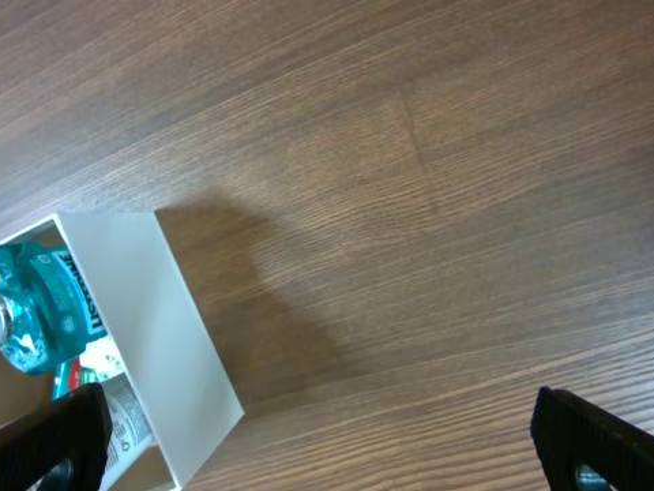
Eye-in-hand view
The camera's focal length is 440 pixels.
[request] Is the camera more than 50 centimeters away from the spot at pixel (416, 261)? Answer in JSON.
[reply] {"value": false}
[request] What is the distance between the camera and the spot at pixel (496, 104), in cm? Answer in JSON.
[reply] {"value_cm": 31.0}
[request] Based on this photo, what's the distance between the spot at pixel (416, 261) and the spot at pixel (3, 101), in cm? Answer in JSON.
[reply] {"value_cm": 38.2}
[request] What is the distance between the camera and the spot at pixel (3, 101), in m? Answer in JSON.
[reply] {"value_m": 0.388}
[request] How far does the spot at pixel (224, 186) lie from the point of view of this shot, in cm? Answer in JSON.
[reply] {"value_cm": 35.4}
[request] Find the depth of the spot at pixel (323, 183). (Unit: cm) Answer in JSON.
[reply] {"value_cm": 33.9}
